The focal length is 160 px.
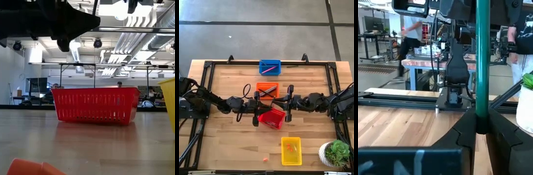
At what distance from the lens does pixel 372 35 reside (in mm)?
4924

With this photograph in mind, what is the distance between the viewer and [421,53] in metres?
1.843

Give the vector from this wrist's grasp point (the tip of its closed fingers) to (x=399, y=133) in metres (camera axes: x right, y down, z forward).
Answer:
(-0.147, 0.102, 0.330)

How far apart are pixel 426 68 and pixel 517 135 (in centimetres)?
155.0

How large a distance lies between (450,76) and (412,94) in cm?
22.6

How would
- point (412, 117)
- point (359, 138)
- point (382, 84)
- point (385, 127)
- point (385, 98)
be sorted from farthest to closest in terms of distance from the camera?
point (382, 84), point (385, 98), point (412, 117), point (385, 127), point (359, 138)

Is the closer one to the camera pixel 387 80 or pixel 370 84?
pixel 370 84

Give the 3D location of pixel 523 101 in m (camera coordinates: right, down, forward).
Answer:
(0.227, 0.042, 0.432)

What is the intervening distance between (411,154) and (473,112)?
6.6 centimetres

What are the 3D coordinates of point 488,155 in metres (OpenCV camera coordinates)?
(0.098, 0.156, 0.347)

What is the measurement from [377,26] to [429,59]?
402.2 centimetres

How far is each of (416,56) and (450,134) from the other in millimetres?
1756

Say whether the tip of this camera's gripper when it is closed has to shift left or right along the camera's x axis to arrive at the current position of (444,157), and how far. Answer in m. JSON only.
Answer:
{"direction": "left", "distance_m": 0.026}

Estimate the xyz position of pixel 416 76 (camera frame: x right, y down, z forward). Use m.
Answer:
(-0.288, -0.106, 1.667)

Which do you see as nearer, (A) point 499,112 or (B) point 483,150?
(B) point 483,150

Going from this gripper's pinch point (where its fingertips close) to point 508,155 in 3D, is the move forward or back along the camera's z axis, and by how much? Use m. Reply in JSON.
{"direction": "back", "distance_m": 0.050}

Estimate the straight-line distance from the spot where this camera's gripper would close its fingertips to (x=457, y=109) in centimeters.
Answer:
44.4

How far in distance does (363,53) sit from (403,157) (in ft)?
19.466

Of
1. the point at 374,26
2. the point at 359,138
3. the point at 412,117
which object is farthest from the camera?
the point at 374,26

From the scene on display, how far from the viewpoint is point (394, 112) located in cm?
55.0

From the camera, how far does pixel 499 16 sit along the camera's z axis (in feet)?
0.494

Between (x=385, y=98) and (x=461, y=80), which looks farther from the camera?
(x=385, y=98)

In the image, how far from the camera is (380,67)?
4876mm

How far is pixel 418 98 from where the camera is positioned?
24.67 inches

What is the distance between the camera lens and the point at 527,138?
60 millimetres

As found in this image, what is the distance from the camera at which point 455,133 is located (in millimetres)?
69

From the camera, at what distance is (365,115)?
53.3 cm
